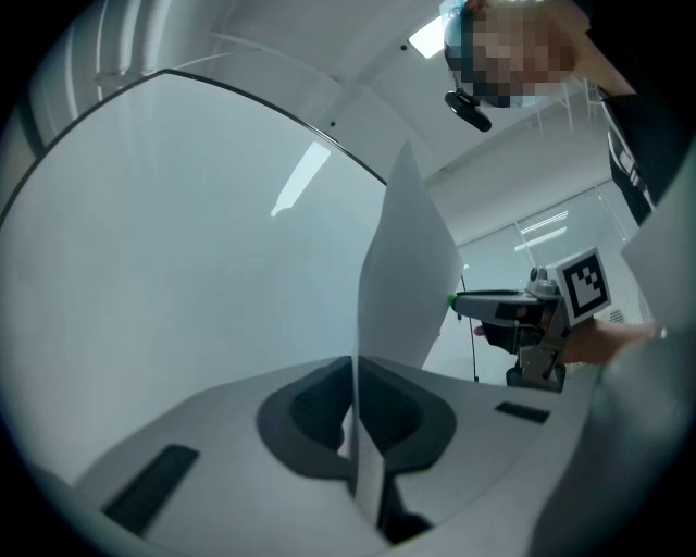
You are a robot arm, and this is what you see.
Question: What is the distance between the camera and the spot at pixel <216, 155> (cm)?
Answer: 16 cm

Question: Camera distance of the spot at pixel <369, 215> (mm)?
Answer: 327 mm

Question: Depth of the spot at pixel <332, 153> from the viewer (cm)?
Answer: 32 cm

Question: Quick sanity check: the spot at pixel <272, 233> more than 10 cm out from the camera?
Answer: yes

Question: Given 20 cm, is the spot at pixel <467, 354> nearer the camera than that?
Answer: no

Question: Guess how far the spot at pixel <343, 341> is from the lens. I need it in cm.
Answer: 20 cm

